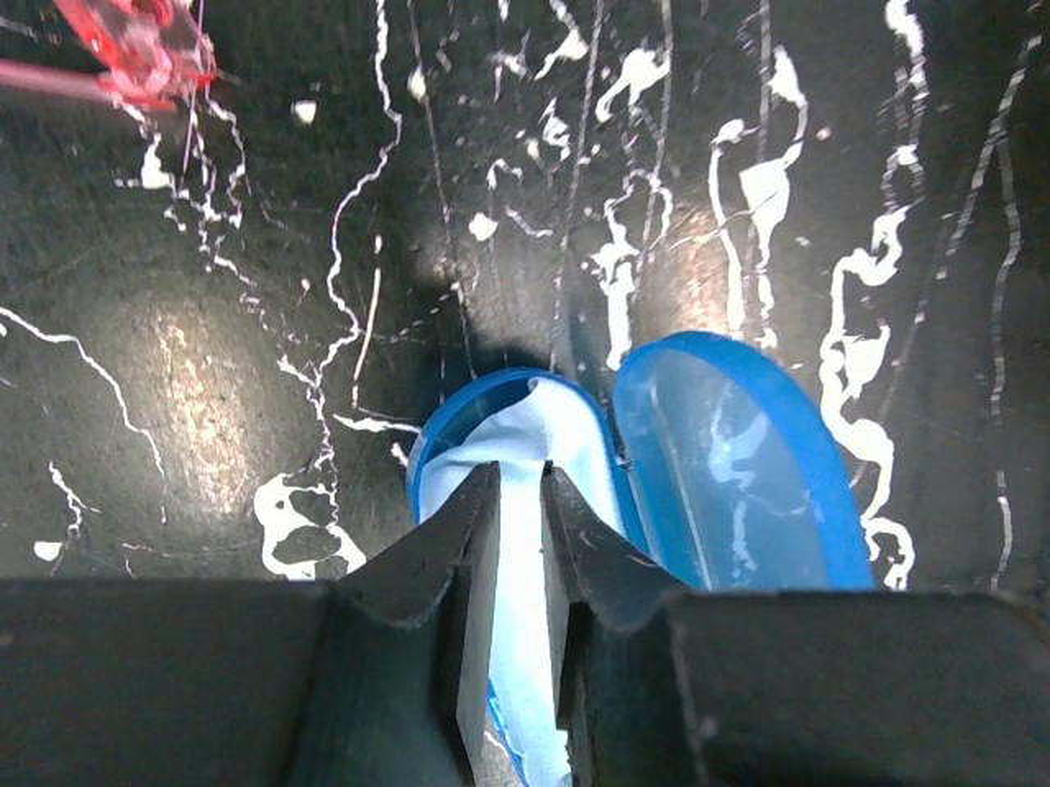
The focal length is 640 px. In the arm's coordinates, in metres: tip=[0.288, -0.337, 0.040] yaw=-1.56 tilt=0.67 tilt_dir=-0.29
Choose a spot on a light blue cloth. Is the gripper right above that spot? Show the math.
Light blue cloth: pixel (552, 425)
Going straight down, the gripper lands at: (504, 459)
Gap right in the picture ≈ 0.011 m
Gap up in the picture ≈ 0.009 m
Picture right, in the arm's axes = (cos(yaw), sin(yaw)) = (cos(-1.56), sin(-1.56)) = (0.011, -1.000)
Picture up, in the arm's axes = (-sin(yaw), cos(yaw)) = (1.000, 0.011)
Move = gap right × picture right + gap up × picture up = 0.011 × (0.011, -1.000) + 0.009 × (1.000, 0.011) = (0.009, -0.011) m
New position = tip + move = (0.288, -0.337) + (0.009, -0.011) = (0.297, -0.348) m
Length of the move = √(0.009² + (-0.011)²) = 0.014 m
Lined up (within 0.02 m)? 0.014 < 0.02, so yes
